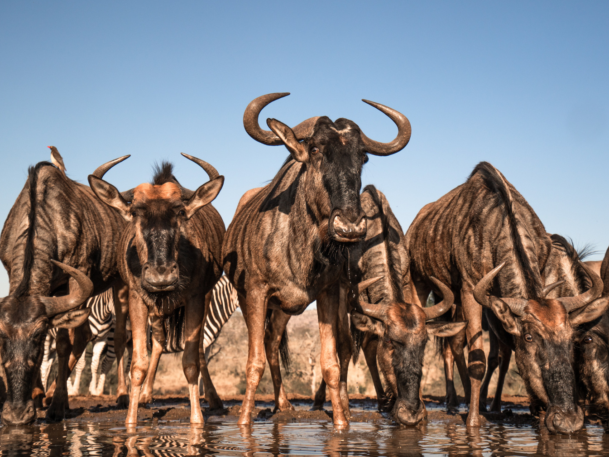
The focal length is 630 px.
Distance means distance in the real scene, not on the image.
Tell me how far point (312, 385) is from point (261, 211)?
899 cm

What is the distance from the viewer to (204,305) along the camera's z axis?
7.71m

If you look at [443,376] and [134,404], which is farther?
[443,376]

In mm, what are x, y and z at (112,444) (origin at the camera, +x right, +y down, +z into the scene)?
(-1524, 1711, 4984)

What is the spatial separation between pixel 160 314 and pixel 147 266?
1.37 m

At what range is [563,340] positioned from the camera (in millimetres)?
6229

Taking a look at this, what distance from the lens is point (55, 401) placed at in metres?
7.75

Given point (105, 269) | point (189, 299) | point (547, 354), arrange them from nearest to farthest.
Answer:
1. point (547, 354)
2. point (189, 299)
3. point (105, 269)

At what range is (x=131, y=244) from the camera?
723cm

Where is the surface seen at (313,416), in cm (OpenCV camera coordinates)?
(11, 238, 796)

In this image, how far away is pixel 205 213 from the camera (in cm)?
890

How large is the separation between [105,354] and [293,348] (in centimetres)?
473

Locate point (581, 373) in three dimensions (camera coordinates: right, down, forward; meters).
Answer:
(3.07, 1.61, 6.95)

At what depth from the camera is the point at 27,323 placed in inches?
272

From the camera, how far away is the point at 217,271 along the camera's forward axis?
825 centimetres

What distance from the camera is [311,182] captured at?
647 cm

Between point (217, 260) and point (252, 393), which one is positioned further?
point (217, 260)

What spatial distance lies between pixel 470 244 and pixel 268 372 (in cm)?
888

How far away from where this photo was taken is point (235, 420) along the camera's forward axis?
24.7 feet

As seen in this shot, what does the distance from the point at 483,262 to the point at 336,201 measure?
2.59m

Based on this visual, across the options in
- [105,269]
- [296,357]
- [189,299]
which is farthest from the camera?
[296,357]

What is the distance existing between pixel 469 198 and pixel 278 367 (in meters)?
3.58

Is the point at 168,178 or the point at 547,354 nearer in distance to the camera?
the point at 547,354
